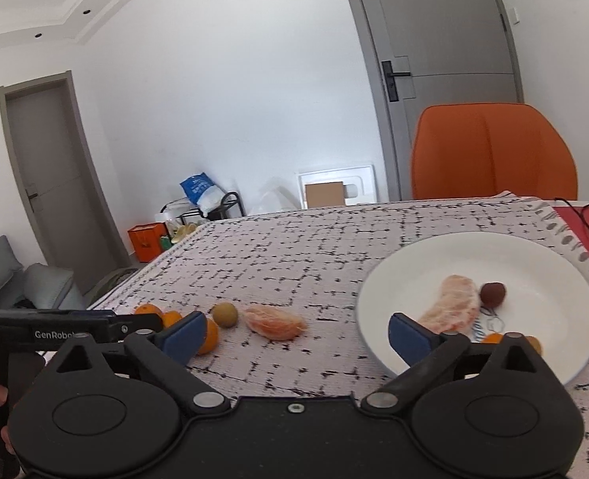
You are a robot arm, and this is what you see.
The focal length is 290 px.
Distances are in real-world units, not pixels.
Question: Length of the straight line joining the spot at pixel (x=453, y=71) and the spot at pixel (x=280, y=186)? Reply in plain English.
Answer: Around 1.3 meters, point to point.

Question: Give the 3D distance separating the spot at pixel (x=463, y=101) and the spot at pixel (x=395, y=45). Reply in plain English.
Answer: Straight line: 0.5 meters.

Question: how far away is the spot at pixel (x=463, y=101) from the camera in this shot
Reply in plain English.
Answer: Around 1.3 meters.

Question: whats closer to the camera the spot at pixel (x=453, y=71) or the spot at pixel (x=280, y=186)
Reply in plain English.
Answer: The spot at pixel (x=453, y=71) sits closer.

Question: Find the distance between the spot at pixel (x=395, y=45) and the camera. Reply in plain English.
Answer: Close to 1.3 meters.

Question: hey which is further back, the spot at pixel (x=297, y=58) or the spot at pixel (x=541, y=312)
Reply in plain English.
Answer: The spot at pixel (x=297, y=58) sits farther back.

